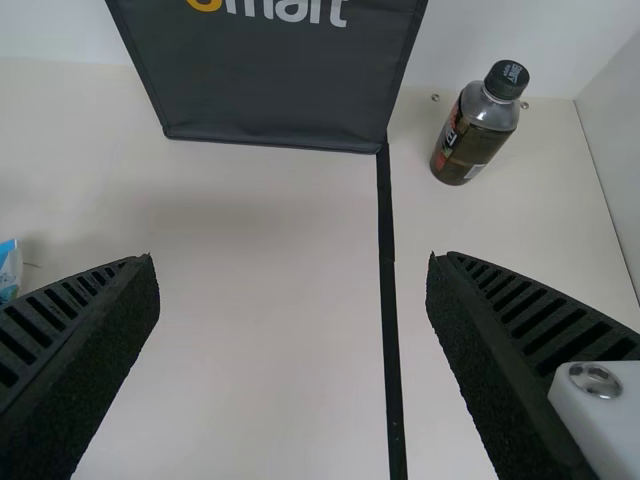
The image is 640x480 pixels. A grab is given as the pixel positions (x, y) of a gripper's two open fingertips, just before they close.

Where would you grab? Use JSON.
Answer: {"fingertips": [[461, 85], [536, 102]]}

